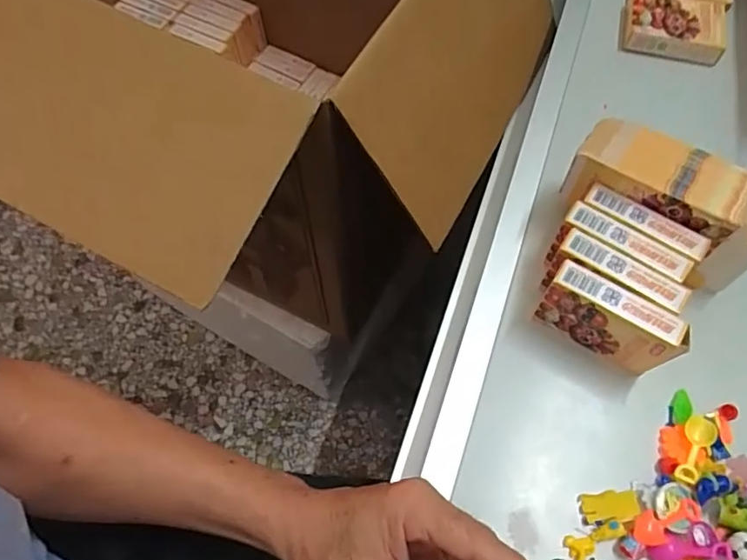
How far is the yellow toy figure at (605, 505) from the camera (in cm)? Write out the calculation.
Edges: (578, 510), (640, 504)
Actual span ≈ 4.1 cm
Span in the image = √((640 - 578)² + (510 - 504)²) = 62 px
Focal length ≈ 560 px
Depth = focal length × actual span / span in the image = 560 × 4.1 / 62 = 37.0 cm
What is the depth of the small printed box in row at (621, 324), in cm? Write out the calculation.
Edges: (546, 288), (678, 357)
Actual span ≈ 10.5 cm
Span in the image = √((678 - 546)² + (357 - 288)²) = 149 px
Depth = focal length × actual span / span in the image = 560 × 10.5 / 149 = 39.5 cm
